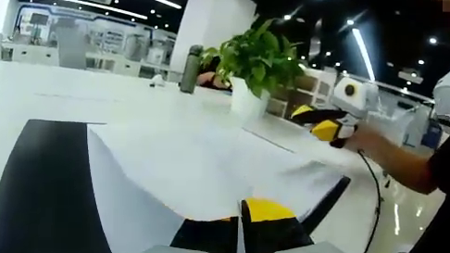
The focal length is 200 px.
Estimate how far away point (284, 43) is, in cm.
66.9
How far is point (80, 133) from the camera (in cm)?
21.9
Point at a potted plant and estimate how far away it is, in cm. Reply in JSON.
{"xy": [258, 61], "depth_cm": 61.0}
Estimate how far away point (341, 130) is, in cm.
29.8
